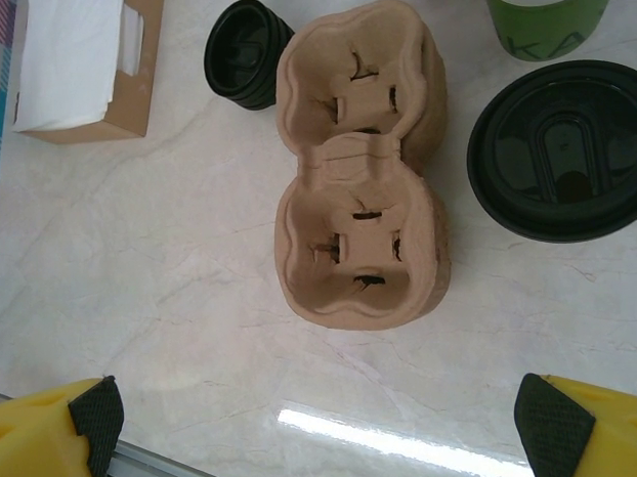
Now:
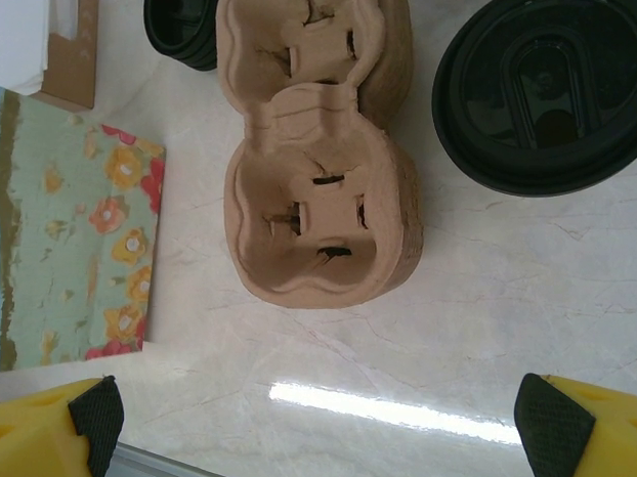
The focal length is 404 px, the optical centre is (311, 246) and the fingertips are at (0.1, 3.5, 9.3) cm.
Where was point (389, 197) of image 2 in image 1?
[426, 235]
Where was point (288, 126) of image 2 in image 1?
[338, 168]
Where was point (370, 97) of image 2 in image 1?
[410, 147]
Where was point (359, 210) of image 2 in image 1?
[395, 244]
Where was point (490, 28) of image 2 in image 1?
[519, 101]
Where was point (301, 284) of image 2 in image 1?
[342, 307]
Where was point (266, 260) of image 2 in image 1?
[309, 284]
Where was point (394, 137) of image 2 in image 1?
[428, 182]
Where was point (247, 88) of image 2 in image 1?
[301, 132]
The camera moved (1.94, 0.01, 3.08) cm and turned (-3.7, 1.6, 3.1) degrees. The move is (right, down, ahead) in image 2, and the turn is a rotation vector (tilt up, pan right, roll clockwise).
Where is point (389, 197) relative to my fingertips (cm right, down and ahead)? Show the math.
In image 1: (426, 235)
Lens distortion: small
Corrected for the turn = (426, 235) rotated by (3.7, -1.6, -3.1) degrees = (413, 203)
Parallax in x = 413 - 389 = 24 px
Pixels from centre = 413 - 311 = 102 px
Depth = (focal length * move right - pixels from centre * move ahead) / parallax = (404 * 1.94 - 102 * 3.08) / 24 = (783.76 - 314.16) / 24 = 469.6 / 24 = 19.6 cm
Right of the camera = (x - centre x) * depth / focal length = (389 - 311) * 19.6 / 404 = 3.8 cm
Down from the camera = (y - centre y) * depth / focal length = (197 - 246) * 19.6 / 404 = -2.4 cm
Offset = (right, down, depth) - fingertips = (3.8, -2.4, 19.6) - (0.1, 3.5, 9.3) = (3.7, -5.9, 10.3) cm
Would the fingertips close on that exact spot? no
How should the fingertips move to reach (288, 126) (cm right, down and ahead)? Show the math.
In image 1: (338, 168)
Lens distortion: small
Corrected for the turn = (338, 168) rotated by (3.7, -1.6, -3.1) degrees = (322, 140)
Parallax in x = 322 - 288 = 34 px
Pixels from centre = 322 - 311 = 11 px
Depth = (focal length * move right - pixels from centre * move ahead) / parallax = (404 * 1.94 - 11 * 3.08) / 34 = (783.76 - 33.88) / 34 = 749.88 / 34 = 22.1 cm
Right of the camera = (x - centre x) * depth / focal length = (288 - 311) * 22.1 / 404 = -1.3 cm
Down from the camera = (y - centre y) * depth / focal length = (126 - 246) * 22.1 / 404 = -6.6 cm
Offset = (right, down, depth) - fingertips = (-1.3, -6.6, 22.1) - (0.1, 3.5, 9.3) = (-1.4, -10.1, 12.8) cm
Would the fingertips close on that exact spot? no
